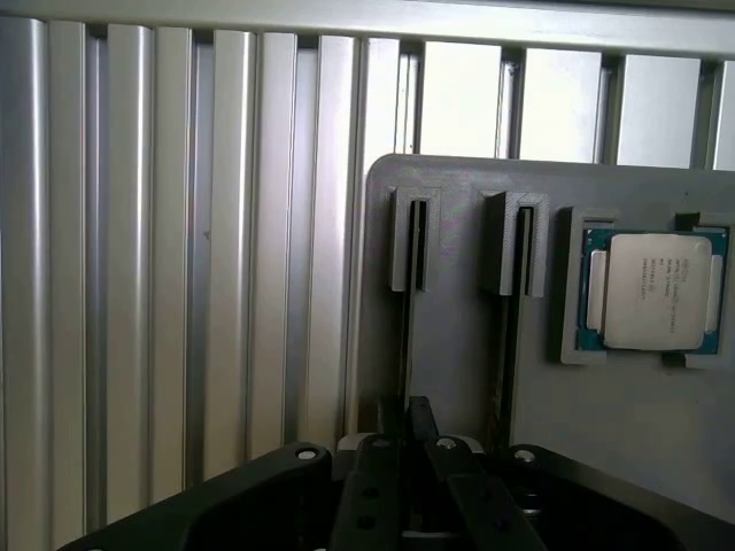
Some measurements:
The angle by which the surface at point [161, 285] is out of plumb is 90 deg.
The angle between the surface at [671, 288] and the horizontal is 1 deg.
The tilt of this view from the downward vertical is 3 deg.
